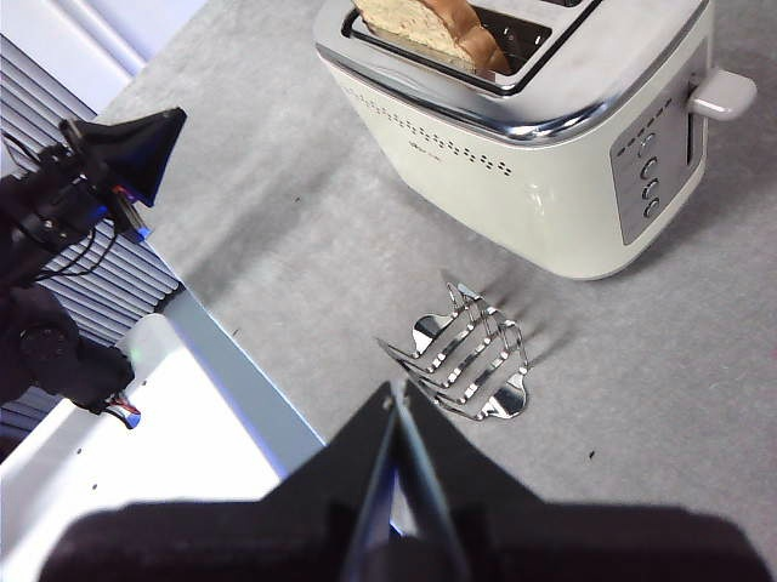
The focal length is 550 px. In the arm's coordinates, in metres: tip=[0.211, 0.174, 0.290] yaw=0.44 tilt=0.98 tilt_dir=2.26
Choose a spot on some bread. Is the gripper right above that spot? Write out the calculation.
Bread: pixel (443, 29)
Going straight down, the gripper lands at: (552, 560)
Error right in the image ≈ 0.000 m
Error up in the image ≈ 0.249 m
Image right, in the arm's axes = (cos(yaw), sin(yaw)) = (cos(0.44), sin(0.44)) = (0.905, 0.426)
Image up, in the arm's axes = (-sin(yaw), cos(yaw)) = (-0.426, 0.905)
Move = error right * image right + error up * image up = 0.000 * (0.905, 0.426) + 0.249 * (-0.426, 0.905) = (-0.106, 0.225) m
New position = tip + move = (0.211, 0.174) + (-0.106, 0.225) = (0.105, 0.399) m
Distance to move = sqrt((-0.106)^2 + 0.225^2) = 0.249 m
Lined up (within 0.02 m)? 0.249 >= 0.02, so no
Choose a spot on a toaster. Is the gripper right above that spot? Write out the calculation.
Toaster: pixel (571, 157)
Going straight down, the gripper lands at: (552, 560)
Error right in the image ≈ 0.054 m
Error up in the image ≈ 0.168 m
Image right, in the arm's axes = (cos(yaw), sin(yaw)) = (cos(0.44), sin(0.44)) = (0.905, 0.426)
Image up, in the arm's axes = (-sin(yaw), cos(yaw)) = (-0.426, 0.905)
Move = error right * image right + error up * image up = 0.054 * (0.905, 0.426) + 0.168 * (-0.426, 0.905) = (-0.023, 0.175) m
New position = tip + move = (0.211, 0.174) + (-0.023, 0.175) = (0.188, 0.349) m
Distance to move = sqrt((-0.023)^2 + 0.175^2) = 0.177 m
Lined up (within 0.02 m)? 0.177 >= 0.02, so no
